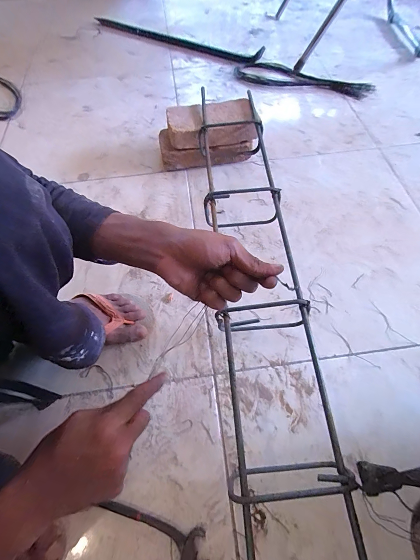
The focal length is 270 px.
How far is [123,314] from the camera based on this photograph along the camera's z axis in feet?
1.559

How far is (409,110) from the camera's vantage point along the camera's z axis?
2.481 feet

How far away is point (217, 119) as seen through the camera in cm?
60.1

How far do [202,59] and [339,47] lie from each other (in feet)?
1.497

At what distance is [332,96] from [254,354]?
0.790 meters

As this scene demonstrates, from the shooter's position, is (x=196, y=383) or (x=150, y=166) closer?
(x=196, y=383)

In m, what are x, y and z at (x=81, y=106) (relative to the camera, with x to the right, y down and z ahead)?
(-0.369, -0.498, 0.783)

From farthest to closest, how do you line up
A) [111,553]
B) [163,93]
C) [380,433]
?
[163,93] > [380,433] > [111,553]

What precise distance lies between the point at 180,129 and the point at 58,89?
0.515 meters

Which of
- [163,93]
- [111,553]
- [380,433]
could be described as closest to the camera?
[111,553]

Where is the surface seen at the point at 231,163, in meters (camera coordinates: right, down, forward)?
(0.053, -0.287, 0.672)

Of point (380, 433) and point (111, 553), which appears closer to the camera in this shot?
point (111, 553)

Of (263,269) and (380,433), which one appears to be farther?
(380,433)

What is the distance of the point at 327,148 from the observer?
706mm

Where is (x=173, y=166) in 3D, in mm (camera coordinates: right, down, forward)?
(-87, -274, 657)

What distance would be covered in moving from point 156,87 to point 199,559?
1.062m

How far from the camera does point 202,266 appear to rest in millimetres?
267

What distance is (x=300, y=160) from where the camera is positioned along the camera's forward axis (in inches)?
26.91

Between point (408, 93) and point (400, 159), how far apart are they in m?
0.288

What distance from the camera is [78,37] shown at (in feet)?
2.937

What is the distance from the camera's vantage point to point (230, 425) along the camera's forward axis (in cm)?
42.1

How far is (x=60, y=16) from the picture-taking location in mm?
892

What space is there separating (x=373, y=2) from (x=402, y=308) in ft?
4.115
